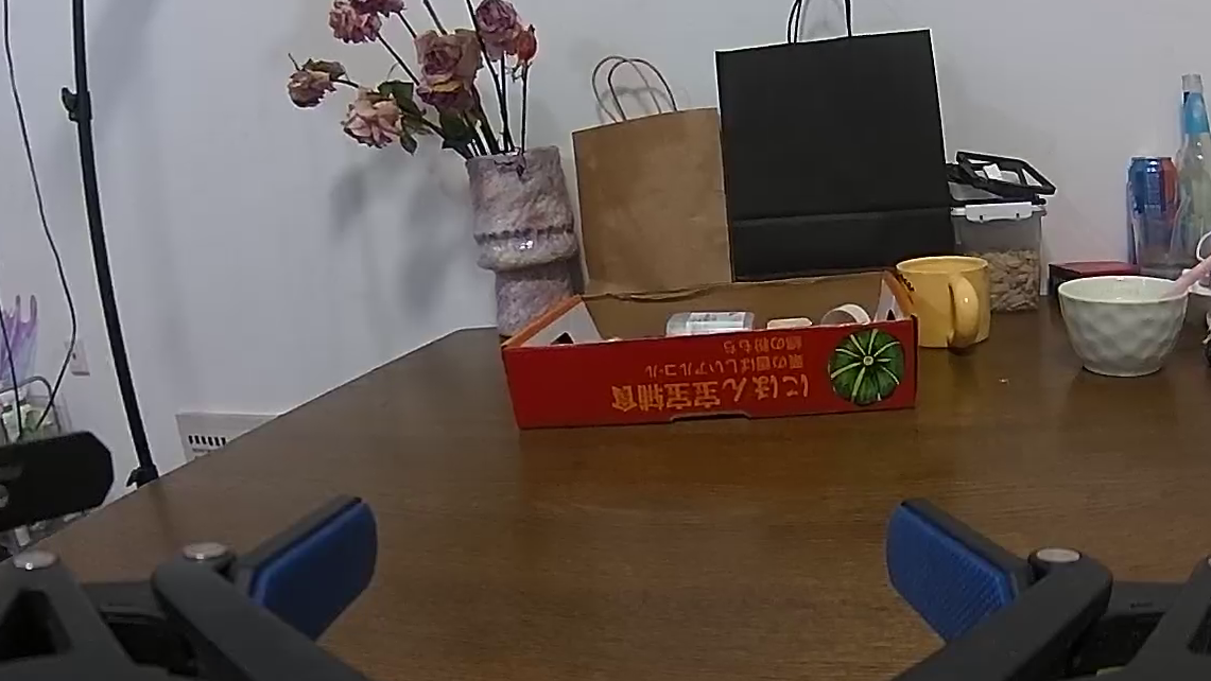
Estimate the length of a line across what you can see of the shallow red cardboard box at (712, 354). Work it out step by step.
True size ≈ 32.4 cm
Edges: (505, 371), (914, 338)
Size in the image = √((914 - 505)² + (371 - 338)²) = 410 px
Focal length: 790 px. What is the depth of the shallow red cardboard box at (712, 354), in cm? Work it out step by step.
Distance = focal length × true size / size in the image = 790 × 32.4 / 410 = 62.4 cm
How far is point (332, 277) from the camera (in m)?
1.250
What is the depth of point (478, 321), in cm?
118.1
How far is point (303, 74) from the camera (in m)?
0.977
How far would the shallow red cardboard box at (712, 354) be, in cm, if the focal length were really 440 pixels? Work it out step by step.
Distance = focal length × true size / size in the image = 440 × 32.4 / 410 = 34.8 cm
